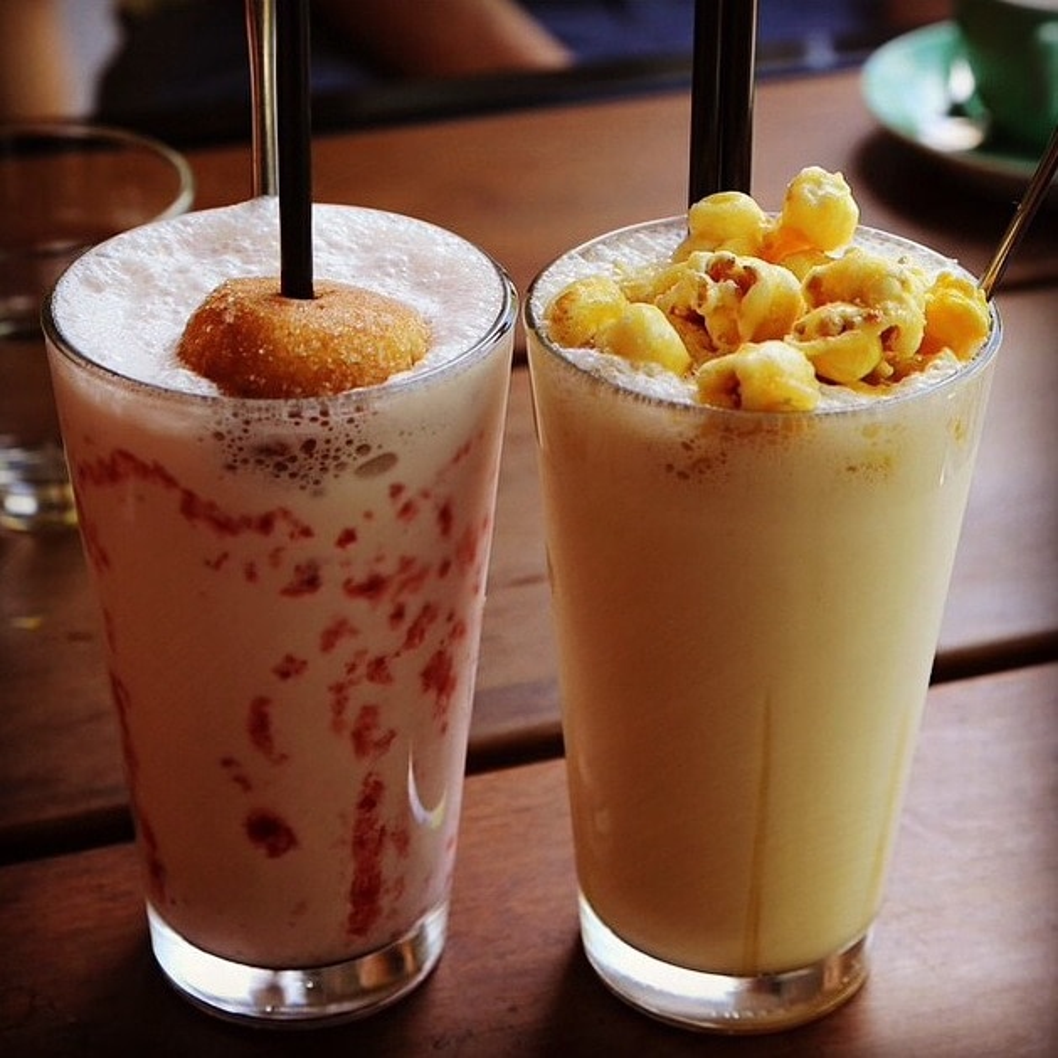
How long is the sugar-coated donut from one end to the other?

1.8 in

How long is the yellow milkshake at (742,623) from one end to the other?

5.9 in

how wide would u say the yellow milkshake at (742,623) is

2.9 in

